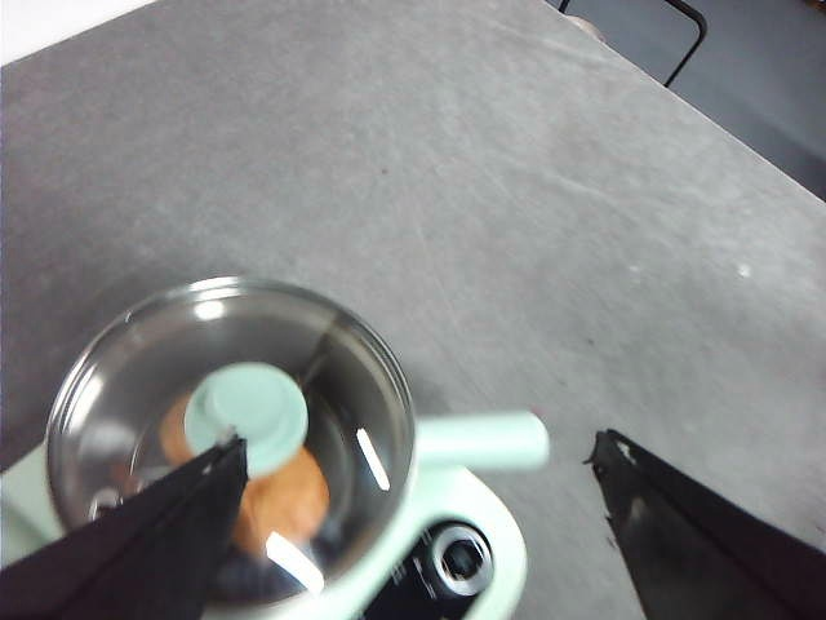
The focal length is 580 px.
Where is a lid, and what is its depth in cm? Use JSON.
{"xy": [110, 435], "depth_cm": 25.9}
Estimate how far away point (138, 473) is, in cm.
26.3
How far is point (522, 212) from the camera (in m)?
0.562
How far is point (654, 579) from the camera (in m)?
0.098
